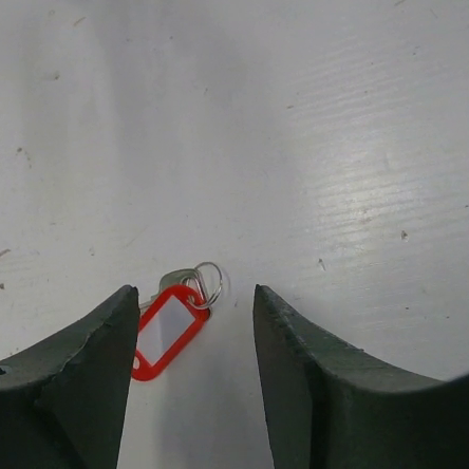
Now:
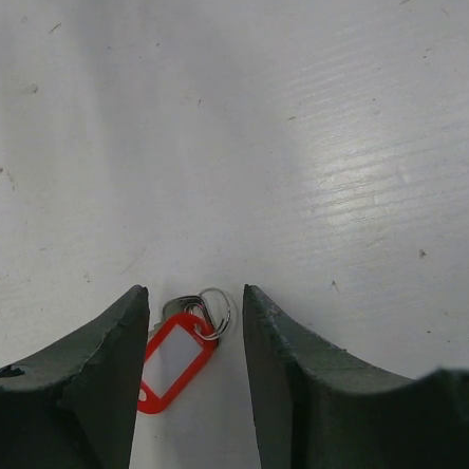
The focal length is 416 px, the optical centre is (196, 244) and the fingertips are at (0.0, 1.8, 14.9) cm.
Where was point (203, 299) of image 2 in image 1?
[198, 272]
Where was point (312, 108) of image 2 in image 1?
[308, 98]
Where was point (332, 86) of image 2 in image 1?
[328, 78]
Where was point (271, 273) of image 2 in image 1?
[264, 249]
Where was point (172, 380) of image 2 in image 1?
[166, 347]
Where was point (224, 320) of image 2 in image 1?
[216, 291]
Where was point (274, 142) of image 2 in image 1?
[272, 128]
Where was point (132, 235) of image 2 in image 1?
[136, 212]
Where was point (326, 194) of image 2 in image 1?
[319, 178]
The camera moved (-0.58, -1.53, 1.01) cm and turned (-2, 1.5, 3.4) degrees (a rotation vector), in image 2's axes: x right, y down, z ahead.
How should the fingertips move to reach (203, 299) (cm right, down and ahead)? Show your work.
In image 1: (198, 272)
Lens distortion: small
With the camera's turn undone = (198, 272) rotated by (2, -1.5, -3.4) degrees = (188, 258)
Disparity in y = 258 - 299 = -41 px
Pixels from centre = 258 - 244 = 14 px
Depth = (focal length * move down - pixels from centre * move ahead) / disparity = (416 * (-1.53) - 14 * 1.01) / (-41) = (-636.48 - 14.14) / (-41) = -650.62 / (-41) = 15.9 cm
Right of the camera = (x - centre x) * depth / focal length = (203 - 196) * 15.9 / 416 = 0.3 cm
Down from the camera = (y - centre y) * depth / focal length = (299 - 244) * 15.9 / 416 = 2.1 cm
Offset = (right, down, depth) - fingertips = (0.3, 2.1, 15.9) - (0.0, 1.8, 14.9) = (0.3, 0.3, 1.0) cm
Would the fingertips close on that exact spot? yes
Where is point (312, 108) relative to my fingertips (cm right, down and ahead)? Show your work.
In image 1: (308, 98)
Lens distortion: small
With the camera's turn undone = (308, 98) rotated by (2, -1.5, -3.4) degrees = (288, 76)
Disparity in y = 76 - 108 = -32 px
Pixels from centre = 76 - 244 = -168 px
Depth = (focal length * move down - pixels from centre * move ahead) / disparity = (416 * (-1.53) - (-168) * 1.01) / (-32) = (-636.48 - (-169.68)) / (-32) = -466.8 / (-32) = 14.6 cm
Right of the camera = (x - centre x) * depth / focal length = (312 - 196) * 14.6 / 416 = 4.1 cm
Down from the camera = (y - centre y) * depth / focal length = (108 - 244) * 14.6 / 416 = -4.8 cm
Offset = (right, down, depth) - fingertips = (4.1, -4.8, 14.6) - (0.0, 1.8, 14.9) = (4.1, -6.6, -0.3) cm
Would the fingertips close on that exact spot? no
